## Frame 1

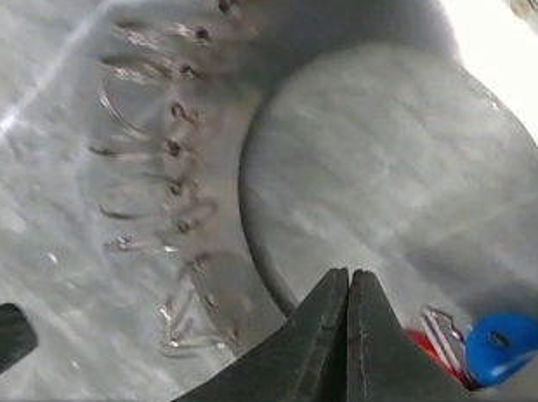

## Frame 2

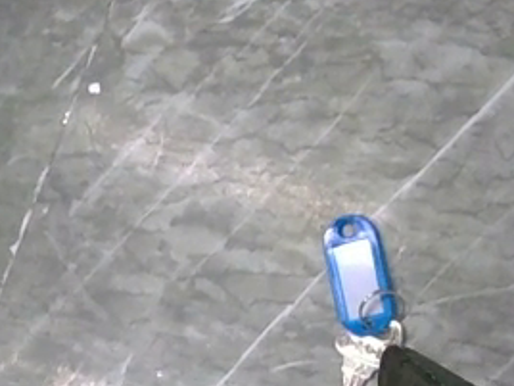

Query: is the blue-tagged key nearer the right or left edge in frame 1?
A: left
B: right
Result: B
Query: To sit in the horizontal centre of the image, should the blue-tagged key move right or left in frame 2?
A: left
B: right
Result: A
